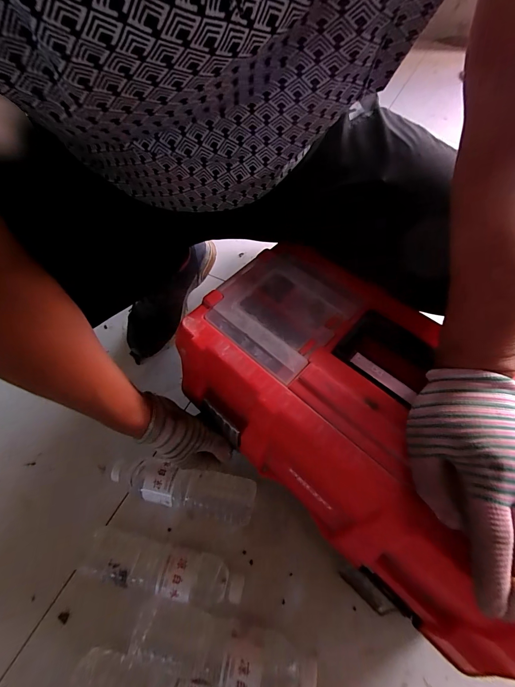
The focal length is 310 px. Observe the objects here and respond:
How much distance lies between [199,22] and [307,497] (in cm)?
39.9

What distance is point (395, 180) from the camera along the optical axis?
0.311m

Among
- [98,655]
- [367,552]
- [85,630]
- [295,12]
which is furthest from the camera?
[85,630]

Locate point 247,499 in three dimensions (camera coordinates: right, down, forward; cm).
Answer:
(-1.5, 23.0, 46.8)

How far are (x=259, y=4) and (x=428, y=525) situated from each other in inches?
13.94

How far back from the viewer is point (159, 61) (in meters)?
0.152

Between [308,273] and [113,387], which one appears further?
[308,273]

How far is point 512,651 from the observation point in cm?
23.0

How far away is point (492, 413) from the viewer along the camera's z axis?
24.0 centimetres

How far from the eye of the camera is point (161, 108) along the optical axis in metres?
0.188

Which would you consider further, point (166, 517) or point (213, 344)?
point (166, 517)

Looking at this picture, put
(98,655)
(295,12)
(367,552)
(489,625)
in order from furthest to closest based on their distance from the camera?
(98,655)
(367,552)
(489,625)
(295,12)

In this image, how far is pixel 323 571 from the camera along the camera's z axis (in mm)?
441

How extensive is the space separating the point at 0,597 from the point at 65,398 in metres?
0.361

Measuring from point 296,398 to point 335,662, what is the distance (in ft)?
1.158

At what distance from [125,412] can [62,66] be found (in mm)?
295

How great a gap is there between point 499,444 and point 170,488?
1.307ft

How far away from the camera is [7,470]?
0.531 m

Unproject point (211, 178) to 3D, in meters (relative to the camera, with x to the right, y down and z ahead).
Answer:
(-0.042, -0.150, 0.285)

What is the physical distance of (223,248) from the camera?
747 millimetres

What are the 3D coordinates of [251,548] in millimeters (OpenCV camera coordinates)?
(-8, 295, 459)

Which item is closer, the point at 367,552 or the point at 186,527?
the point at 367,552

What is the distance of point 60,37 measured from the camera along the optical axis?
135 millimetres
